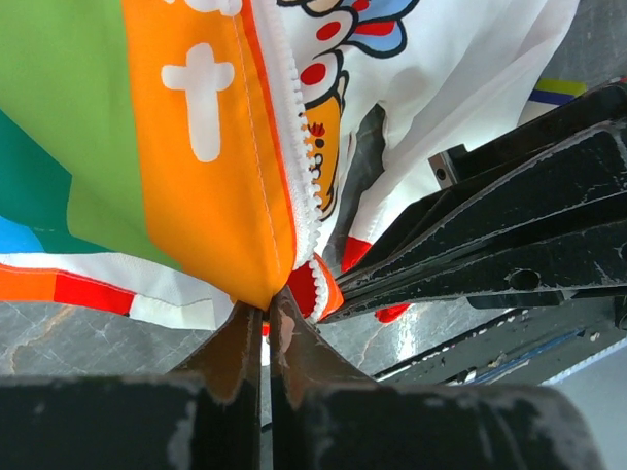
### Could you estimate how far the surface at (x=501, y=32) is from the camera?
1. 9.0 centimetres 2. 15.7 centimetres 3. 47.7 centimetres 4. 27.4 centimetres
4

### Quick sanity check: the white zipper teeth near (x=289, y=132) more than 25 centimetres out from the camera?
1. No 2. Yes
1

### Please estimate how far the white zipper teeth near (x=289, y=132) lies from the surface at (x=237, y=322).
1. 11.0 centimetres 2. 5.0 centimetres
2

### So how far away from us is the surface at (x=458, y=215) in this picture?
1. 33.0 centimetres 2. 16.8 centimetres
2

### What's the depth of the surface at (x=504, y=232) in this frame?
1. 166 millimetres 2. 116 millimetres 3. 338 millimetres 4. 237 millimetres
1

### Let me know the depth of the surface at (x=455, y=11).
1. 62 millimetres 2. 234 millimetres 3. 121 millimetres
2

